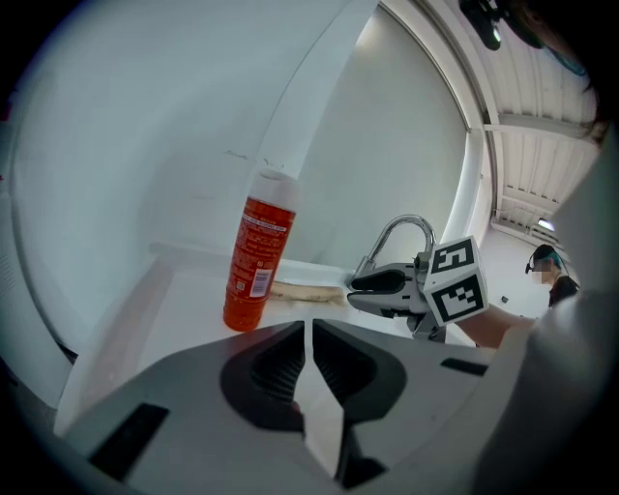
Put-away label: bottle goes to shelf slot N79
what's the real distance point (353,166) to point (198,131)
In inches, please. Round it.
=> Point (198,131) lies at a distance from point (353,166) of about 19 inches.
How much distance separates the camera from the chrome faucet seen at (380,238)? In inches, please. Round it.
=> Relative to the camera, the chrome faucet seen at (380,238) sits at a depth of 15 inches.
What's the straight distance from point (399,150) over to the chrome faucet seen at (380,238)? In inches, please. Round it.
=> Measured point to point, point (399,150) and the chrome faucet seen at (380,238) are 21 inches apart.
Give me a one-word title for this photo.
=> Gripper
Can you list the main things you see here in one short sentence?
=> I see a red-orange bottle with a white top, a curved metal faucet, a gripper with black-and-white markers, and a person in the background.
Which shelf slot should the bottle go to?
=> Slot N79
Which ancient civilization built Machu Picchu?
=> The Inca
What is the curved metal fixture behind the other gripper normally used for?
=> Dispensing water
Does the orange spray bottle seen at (258,256) lie beyond 12 inches of the camera? Return a boolean.
=> false
